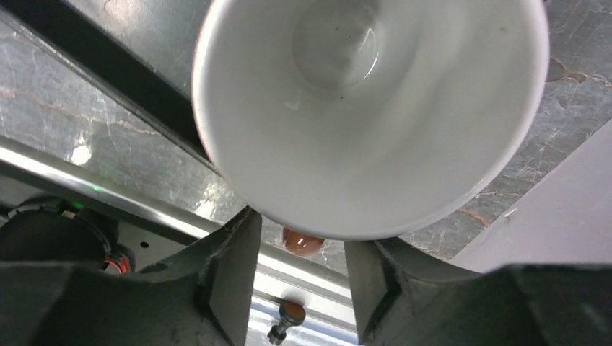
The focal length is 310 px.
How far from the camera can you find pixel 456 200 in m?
0.091

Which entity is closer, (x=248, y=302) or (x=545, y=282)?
(x=545, y=282)

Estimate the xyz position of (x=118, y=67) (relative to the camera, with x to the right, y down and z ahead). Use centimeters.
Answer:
(-9.5, -5.4, 15.8)

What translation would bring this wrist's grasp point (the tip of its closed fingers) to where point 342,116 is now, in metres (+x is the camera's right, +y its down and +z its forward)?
(0.019, -0.043, -0.007)

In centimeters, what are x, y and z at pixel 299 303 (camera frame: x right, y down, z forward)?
(-0.5, 11.4, 27.2)

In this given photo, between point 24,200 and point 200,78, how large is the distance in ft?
0.704

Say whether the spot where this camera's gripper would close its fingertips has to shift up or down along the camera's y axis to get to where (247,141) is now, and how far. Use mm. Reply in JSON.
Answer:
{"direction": "up", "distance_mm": 26}

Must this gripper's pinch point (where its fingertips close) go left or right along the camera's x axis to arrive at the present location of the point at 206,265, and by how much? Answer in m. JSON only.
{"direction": "left", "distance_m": 0.022}

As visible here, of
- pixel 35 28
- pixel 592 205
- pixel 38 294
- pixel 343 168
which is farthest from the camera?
pixel 592 205

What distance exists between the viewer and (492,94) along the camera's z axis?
0.086 metres

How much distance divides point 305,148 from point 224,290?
5.6 cm

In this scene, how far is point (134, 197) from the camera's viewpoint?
8.46 inches

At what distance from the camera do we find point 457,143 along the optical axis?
9.5 centimetres

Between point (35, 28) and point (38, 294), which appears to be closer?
point (38, 294)

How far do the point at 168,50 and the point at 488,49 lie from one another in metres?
0.149

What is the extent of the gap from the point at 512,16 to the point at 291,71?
0.098 meters

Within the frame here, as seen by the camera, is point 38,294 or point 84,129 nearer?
point 38,294

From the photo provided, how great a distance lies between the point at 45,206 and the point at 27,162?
0.102 ft

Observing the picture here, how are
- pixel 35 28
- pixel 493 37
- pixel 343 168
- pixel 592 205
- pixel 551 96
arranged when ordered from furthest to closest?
pixel 592 205 → pixel 551 96 → pixel 35 28 → pixel 343 168 → pixel 493 37

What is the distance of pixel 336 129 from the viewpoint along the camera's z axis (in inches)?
5.21

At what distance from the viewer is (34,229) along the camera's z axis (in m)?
0.184

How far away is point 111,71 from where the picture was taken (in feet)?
0.506

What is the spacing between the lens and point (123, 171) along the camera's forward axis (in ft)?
0.667

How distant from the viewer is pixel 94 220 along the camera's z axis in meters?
0.209

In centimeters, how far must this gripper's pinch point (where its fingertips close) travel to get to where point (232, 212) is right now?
8.7

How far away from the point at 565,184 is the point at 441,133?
0.647 ft

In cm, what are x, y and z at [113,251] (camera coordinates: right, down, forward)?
(-14.2, 5.7, 23.0)
